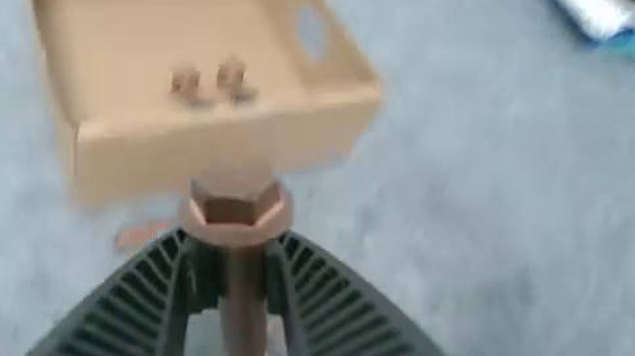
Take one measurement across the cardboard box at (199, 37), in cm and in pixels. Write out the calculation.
Real size ≈ 20.1 cm
Edge pixels: (44, 66), (332, 13)
Size in the image = sqrt((332 - 44)^2 + (66 - 13)^2) = 293 px
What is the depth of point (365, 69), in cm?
38.9
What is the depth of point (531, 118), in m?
0.509
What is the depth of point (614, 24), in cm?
57.2
